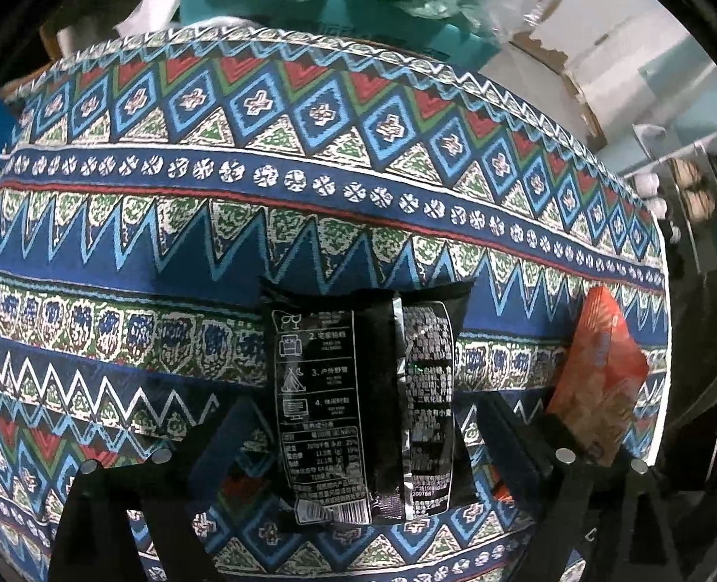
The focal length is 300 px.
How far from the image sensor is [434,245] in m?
0.145

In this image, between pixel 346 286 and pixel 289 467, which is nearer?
pixel 289 467

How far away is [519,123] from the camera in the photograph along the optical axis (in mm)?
157

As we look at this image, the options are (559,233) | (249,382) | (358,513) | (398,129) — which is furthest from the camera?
(559,233)

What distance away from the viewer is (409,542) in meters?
0.113

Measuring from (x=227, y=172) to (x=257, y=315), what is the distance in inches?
2.69

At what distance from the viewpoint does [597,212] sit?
0.178 meters

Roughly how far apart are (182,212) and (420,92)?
141 mm

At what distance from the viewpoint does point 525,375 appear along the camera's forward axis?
15.1 centimetres

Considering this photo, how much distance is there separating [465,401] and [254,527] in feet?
0.402

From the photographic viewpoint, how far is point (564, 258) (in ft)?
0.561

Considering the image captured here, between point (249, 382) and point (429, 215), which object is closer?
point (249, 382)

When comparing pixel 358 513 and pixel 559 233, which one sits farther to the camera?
pixel 559 233

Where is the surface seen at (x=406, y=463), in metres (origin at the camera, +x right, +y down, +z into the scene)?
(0.018, 0.064, 0.096)

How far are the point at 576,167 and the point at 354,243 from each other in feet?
0.635

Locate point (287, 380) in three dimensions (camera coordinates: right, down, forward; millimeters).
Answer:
(-25, 31, 99)

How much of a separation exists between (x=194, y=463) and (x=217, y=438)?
14 millimetres

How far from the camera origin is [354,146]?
0.138 metres

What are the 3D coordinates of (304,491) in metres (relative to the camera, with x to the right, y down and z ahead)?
(-0.021, 0.075, 0.092)

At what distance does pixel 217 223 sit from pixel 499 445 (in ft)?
0.462

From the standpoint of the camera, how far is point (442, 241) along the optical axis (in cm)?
14.7

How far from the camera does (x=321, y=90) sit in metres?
0.131

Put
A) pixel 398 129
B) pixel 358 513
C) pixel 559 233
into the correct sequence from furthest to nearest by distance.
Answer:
pixel 559 233
pixel 398 129
pixel 358 513
